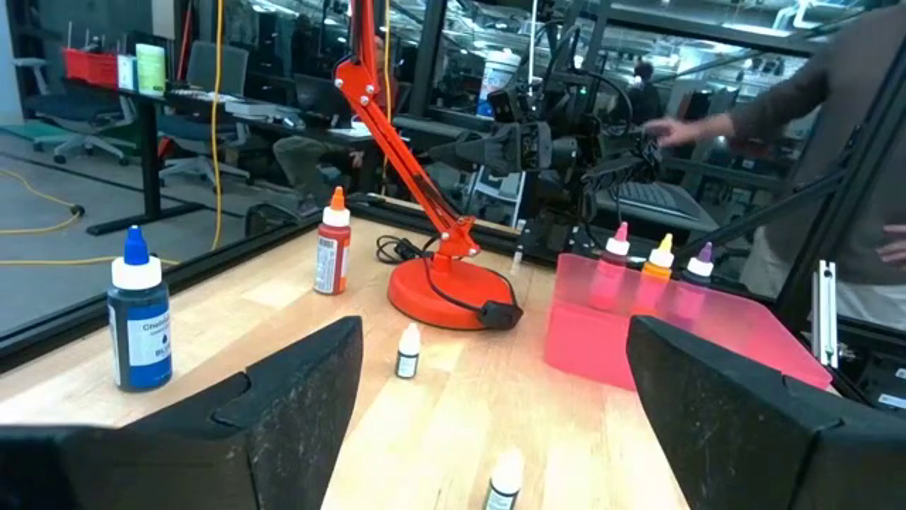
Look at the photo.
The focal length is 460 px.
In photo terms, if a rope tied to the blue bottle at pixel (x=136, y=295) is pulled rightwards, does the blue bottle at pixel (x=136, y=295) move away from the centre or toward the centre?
toward the centre
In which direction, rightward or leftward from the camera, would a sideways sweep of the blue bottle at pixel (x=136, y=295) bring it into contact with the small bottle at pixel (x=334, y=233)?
rightward
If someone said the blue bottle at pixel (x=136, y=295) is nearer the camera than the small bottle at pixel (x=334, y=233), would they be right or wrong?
right
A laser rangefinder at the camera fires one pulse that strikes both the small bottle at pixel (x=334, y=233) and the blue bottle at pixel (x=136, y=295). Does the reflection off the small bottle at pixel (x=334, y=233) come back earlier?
no
